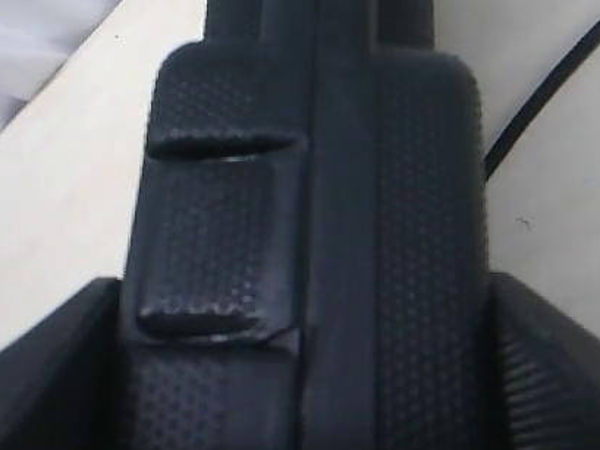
(1) distance camera pixel (x=50, y=399)
Give it in inches.
Solution: Pixel (x=50, y=399) is at a depth of 3 inches.
(2) How far do you reckon pixel (x=424, y=359) is from pixel (x=244, y=74) in inches?
Solution: The segment joining pixel (x=424, y=359) and pixel (x=244, y=74) has a length of 2 inches.
(3) Which of these two is further from the camera: pixel (x=424, y=359), pixel (x=55, y=87)?
Solution: As for pixel (x=424, y=359) and pixel (x=55, y=87), the farther away is pixel (x=55, y=87).
(4) What's the distance from my viewpoint to pixel (x=540, y=384) in inches?
Solution: Relative to the camera, pixel (x=540, y=384) sits at a depth of 4 inches.
(5) please estimate depth for pixel (x=515, y=241)
Give it in inches.
Solution: From the viewpoint of this photo, pixel (x=515, y=241) is 12 inches away.
(6) So how far is pixel (x=540, y=384) from pixel (x=55, y=87) in inches?
Solution: The distance separating pixel (x=540, y=384) and pixel (x=55, y=87) is roughly 21 inches.
(7) What depth would a depth sensor at the camera report for pixel (x=244, y=74) in inches?
Solution: Measured from the camera, pixel (x=244, y=74) is 5 inches away.
